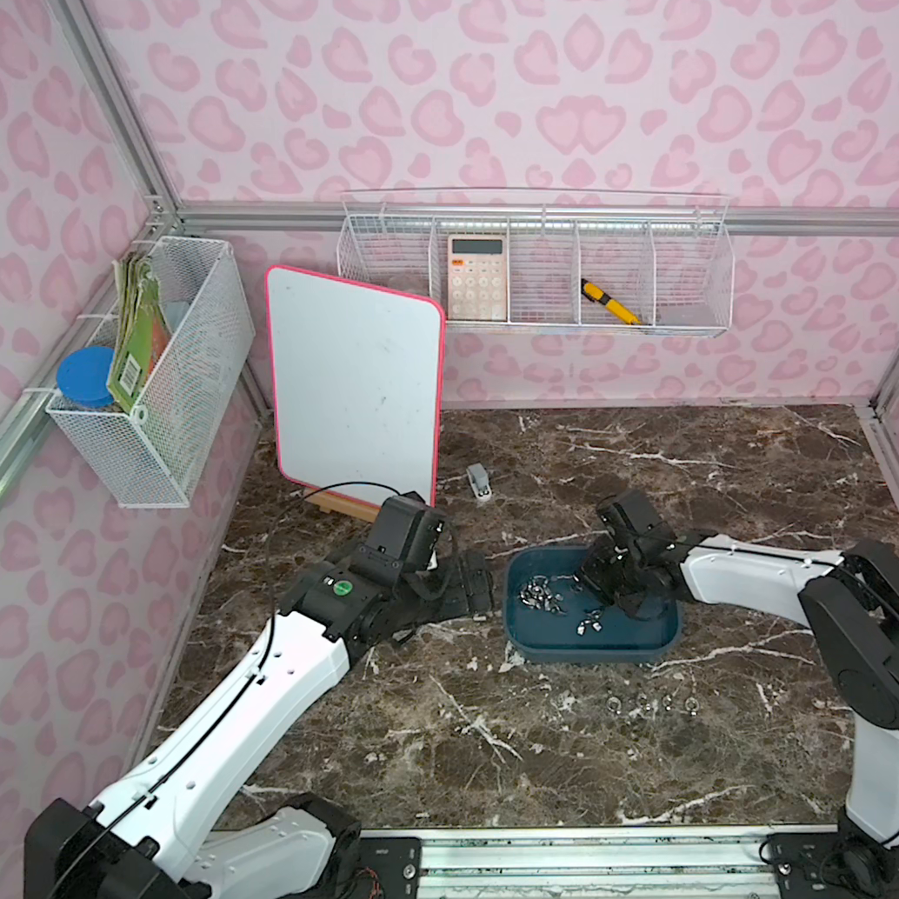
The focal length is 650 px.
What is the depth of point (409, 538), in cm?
60.0
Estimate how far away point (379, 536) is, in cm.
59.9
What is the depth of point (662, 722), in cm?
86.2
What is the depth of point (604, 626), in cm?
94.5
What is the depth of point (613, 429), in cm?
119.5
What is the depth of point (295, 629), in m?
0.516
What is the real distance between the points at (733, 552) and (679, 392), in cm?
64.2
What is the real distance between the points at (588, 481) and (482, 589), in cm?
44.4
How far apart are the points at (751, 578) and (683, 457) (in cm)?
55.4
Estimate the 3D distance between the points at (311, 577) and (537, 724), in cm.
44.2
